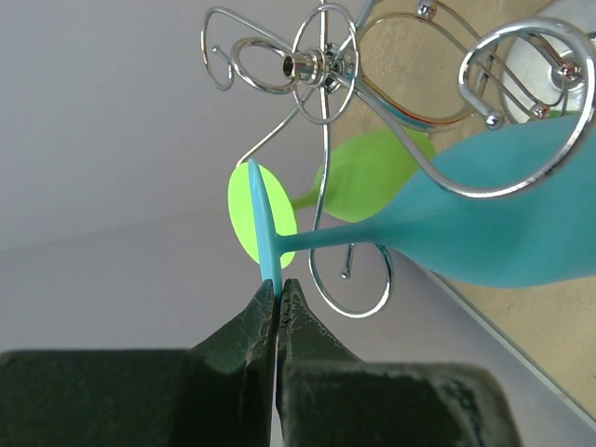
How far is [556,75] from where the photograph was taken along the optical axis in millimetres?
341

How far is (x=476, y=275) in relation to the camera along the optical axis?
15.8cm

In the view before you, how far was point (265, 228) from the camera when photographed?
0.465 ft

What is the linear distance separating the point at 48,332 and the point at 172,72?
0.361m

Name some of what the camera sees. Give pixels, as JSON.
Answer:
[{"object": "blue wine glass", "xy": [502, 213]}, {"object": "silver wine glass rack", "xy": [312, 63]}, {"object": "green glass", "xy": [367, 178]}]

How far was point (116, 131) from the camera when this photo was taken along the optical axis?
1.598ft

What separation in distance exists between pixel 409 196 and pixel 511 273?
54 millimetres

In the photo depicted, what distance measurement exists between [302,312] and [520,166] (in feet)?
0.352

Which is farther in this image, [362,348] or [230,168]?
[230,168]

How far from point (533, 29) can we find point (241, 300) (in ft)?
1.552

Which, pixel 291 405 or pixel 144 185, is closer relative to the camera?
pixel 291 405

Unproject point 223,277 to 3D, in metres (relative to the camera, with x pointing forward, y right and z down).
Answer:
(0.543, -0.119, 0.077)

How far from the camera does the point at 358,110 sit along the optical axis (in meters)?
0.618

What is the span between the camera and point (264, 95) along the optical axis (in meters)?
0.572

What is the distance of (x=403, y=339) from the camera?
51.6cm

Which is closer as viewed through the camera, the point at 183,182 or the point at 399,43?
the point at 399,43

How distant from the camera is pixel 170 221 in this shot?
614mm

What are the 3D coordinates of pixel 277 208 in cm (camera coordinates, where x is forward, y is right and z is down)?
(23.0, -1.6, -1.2)
